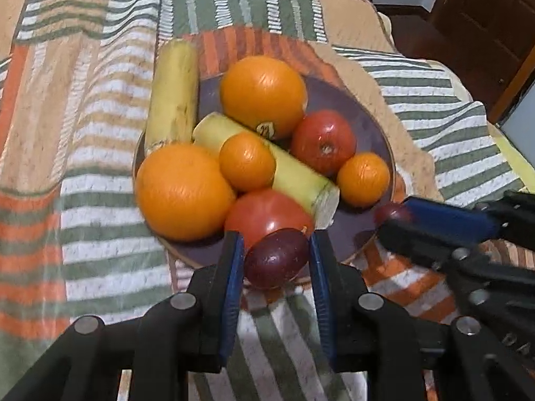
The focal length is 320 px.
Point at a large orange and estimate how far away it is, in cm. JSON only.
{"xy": [182, 192], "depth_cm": 17.2}
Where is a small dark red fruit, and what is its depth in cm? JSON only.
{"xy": [276, 259], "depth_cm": 11.0}
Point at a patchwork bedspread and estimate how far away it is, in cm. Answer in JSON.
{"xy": [33, 212], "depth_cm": 19.0}
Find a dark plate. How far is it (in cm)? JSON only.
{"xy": [352, 230], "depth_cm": 20.9}
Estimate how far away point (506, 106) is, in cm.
106.2
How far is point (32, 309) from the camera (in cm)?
14.7
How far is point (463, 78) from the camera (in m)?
1.62
